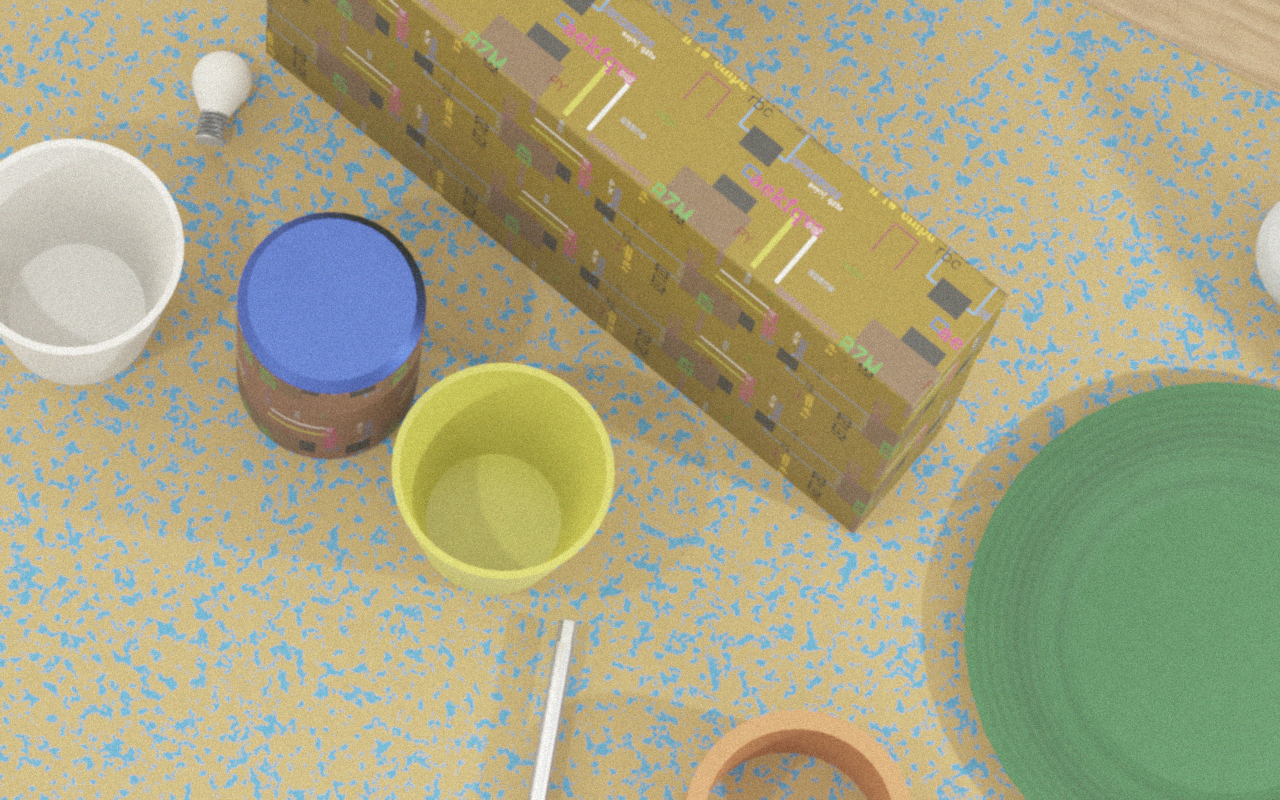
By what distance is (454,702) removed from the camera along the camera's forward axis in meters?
2.148

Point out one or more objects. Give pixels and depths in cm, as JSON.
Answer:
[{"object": "bulb", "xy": [219, 93], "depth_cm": 218.5}, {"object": "cup", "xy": [502, 475], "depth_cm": 217.0}]

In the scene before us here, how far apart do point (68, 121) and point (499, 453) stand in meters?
0.227

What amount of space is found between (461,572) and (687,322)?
0.133 m

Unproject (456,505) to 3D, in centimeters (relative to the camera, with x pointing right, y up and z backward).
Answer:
(-7.5, -4.3, -216.5)

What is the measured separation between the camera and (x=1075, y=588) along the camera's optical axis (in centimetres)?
217.4

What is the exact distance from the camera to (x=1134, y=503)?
7.166 feet

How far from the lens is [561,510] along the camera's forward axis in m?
2.166

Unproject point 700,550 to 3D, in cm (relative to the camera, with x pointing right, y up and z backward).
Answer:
(2.5, -6.1, -217.2)

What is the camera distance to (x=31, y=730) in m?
2.132

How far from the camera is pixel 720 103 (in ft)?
6.605

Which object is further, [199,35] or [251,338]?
[199,35]

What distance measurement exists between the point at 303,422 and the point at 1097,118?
37.0 cm

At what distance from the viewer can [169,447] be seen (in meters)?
2.167

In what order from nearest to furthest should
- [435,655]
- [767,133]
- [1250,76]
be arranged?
[767,133] → [435,655] → [1250,76]

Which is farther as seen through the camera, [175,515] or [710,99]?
[175,515]

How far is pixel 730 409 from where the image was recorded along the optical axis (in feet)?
7.076

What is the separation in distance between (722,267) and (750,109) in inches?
2.39
